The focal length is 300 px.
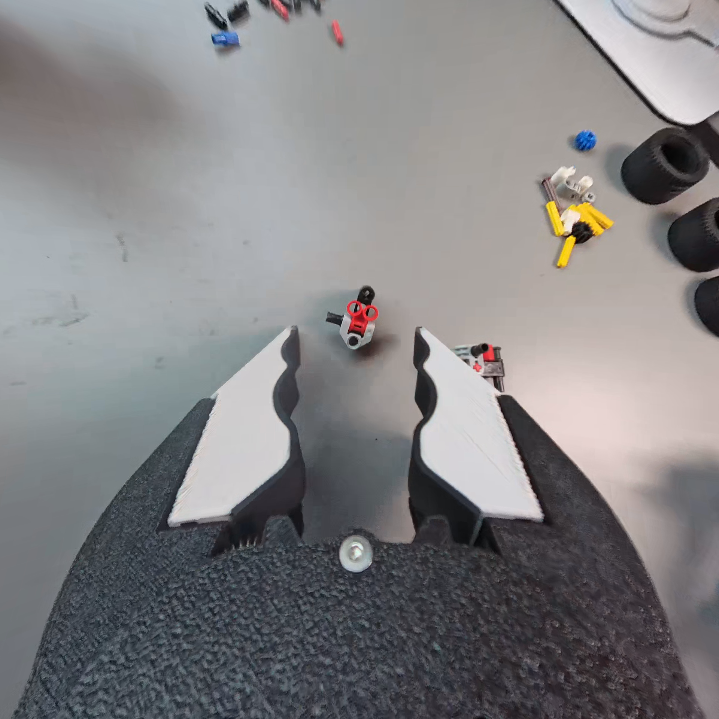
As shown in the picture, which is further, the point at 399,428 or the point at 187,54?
the point at 187,54

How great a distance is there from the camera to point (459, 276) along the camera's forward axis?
0.178 metres

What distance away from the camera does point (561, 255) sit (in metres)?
0.189

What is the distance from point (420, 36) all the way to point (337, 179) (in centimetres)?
14.1

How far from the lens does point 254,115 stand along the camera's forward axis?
181 mm

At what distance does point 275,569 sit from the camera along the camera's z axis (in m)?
0.049

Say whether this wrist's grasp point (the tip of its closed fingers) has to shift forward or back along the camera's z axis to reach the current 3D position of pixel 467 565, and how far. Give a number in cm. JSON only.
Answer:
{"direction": "back", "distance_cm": 10.2}

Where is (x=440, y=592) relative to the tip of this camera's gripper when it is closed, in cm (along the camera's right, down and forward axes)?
(1.3, 5.1, -10.6)

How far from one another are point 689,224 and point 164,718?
1.034 ft

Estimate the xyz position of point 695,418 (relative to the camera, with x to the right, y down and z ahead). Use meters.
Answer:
(0.201, 0.035, 0.181)

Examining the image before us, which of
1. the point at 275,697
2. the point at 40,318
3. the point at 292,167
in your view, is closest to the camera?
the point at 275,697

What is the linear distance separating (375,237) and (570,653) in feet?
0.575

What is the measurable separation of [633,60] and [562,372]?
0.271 m

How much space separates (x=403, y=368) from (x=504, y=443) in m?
0.086

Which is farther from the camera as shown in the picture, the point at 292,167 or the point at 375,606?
the point at 292,167

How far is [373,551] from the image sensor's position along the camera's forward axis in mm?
52

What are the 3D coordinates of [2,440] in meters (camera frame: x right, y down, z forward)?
(-0.150, 0.034, 0.126)

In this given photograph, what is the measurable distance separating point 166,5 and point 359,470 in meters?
0.302

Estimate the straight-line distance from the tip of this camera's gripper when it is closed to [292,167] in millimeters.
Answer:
108

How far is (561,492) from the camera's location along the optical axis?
6.6cm

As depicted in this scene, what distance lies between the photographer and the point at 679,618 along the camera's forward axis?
0.153m

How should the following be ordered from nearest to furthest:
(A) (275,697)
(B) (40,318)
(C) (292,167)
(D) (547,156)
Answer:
(A) (275,697), (B) (40,318), (C) (292,167), (D) (547,156)

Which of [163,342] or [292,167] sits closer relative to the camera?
[163,342]

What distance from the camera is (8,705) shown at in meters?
0.109

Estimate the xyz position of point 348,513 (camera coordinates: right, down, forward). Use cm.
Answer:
(-0.5, 7.2, 14.1)

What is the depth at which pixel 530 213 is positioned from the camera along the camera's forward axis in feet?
0.641

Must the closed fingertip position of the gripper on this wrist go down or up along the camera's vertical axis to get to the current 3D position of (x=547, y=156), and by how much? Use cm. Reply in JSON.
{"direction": "up", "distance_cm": 12.6}
